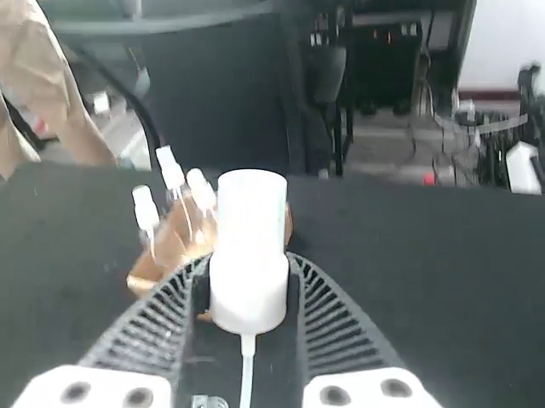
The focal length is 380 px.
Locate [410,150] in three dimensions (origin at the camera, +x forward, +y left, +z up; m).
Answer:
(1.424, -0.486, 0.201)

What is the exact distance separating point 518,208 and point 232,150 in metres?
0.542

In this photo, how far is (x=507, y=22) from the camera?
128.2cm

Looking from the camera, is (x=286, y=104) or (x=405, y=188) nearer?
(x=405, y=188)

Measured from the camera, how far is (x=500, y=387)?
0.345 m

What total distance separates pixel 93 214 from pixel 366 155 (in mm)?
1064

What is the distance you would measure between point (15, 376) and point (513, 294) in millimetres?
562

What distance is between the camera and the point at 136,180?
2.093 feet

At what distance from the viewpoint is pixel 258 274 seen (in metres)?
0.119

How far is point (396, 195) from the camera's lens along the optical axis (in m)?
0.502

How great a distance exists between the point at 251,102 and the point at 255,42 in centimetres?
12.5

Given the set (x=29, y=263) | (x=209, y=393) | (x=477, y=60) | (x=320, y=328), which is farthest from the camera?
(x=477, y=60)

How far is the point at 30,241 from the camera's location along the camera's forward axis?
591 millimetres

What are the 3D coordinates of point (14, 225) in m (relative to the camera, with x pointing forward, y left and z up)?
(0.624, 0.429, -0.035)

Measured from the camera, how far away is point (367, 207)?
49.9 cm

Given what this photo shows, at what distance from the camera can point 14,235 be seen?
610mm

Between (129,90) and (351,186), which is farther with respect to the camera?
(129,90)

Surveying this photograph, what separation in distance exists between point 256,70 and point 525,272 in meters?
0.502

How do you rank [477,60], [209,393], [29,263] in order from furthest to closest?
[477,60] > [29,263] > [209,393]

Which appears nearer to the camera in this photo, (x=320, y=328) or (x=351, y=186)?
(x=320, y=328)

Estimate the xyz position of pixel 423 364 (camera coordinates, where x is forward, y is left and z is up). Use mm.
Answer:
(367, -137, -152)

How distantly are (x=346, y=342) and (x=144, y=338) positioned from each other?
1.91 inches

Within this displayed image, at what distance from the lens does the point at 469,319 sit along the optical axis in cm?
38.6
